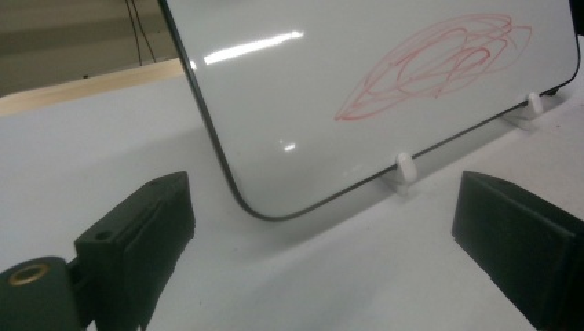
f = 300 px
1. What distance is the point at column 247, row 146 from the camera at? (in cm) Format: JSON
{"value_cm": 17.8}
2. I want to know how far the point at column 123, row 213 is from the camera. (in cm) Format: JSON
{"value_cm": 6.9}
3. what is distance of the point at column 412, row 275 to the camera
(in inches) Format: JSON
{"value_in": 7.6}
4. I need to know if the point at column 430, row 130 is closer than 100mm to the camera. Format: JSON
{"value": false}
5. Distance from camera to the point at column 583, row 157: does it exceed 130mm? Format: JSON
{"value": true}
